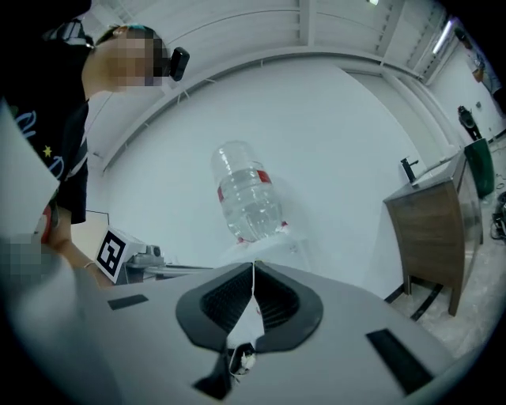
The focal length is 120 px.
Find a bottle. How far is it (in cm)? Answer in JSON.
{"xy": [248, 198], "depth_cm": 43.0}
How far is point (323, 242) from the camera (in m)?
0.598
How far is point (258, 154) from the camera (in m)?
0.771
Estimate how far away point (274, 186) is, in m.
0.711
